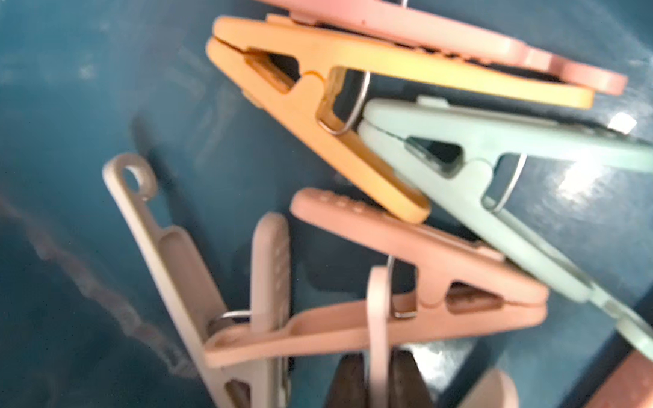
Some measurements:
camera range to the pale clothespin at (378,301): 3.6 inches.
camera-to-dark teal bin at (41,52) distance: 4.5 inches.
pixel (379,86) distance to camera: 3.5 inches.
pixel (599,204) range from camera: 3.4 inches.
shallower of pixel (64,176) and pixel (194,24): Pixel (194,24).
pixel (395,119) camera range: 3.3 inches.
